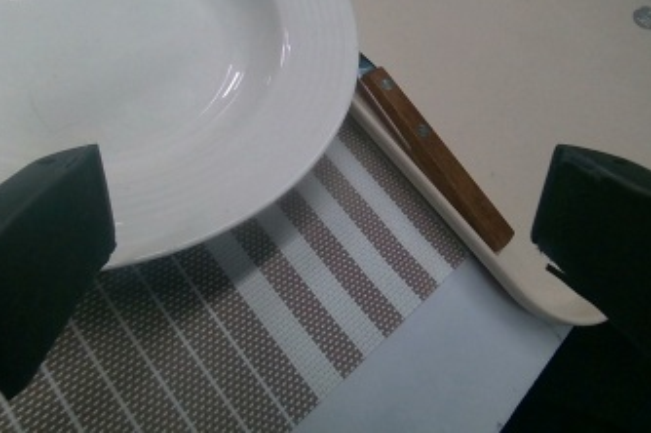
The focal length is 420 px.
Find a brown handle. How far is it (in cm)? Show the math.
Pixel: (423, 145)
Opposite edges: (365, 74), (504, 245)
Size in pixels = sqrt((504 - 365)**2 + (245 - 74)**2) = 220 px
Physical size ~ 9.7 cm
Distance from the camera = focal length * physical size / size in pixels = 420 * 9.7 / 220 = 18.5 cm
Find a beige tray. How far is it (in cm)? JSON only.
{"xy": [527, 57], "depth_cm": 24.8}
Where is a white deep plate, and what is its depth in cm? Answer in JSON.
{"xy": [180, 65], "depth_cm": 18.2}
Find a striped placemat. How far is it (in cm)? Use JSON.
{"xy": [217, 334], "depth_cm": 14.6}
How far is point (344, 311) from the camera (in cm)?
16.1
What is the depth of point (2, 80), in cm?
16.0
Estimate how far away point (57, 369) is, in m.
0.130
